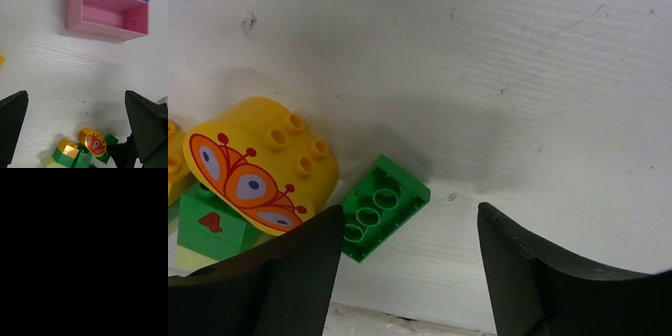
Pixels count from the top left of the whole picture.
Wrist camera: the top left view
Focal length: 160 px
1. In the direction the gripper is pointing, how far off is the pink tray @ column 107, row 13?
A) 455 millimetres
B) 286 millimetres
B)
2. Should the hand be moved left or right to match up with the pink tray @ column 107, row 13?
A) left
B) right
B)
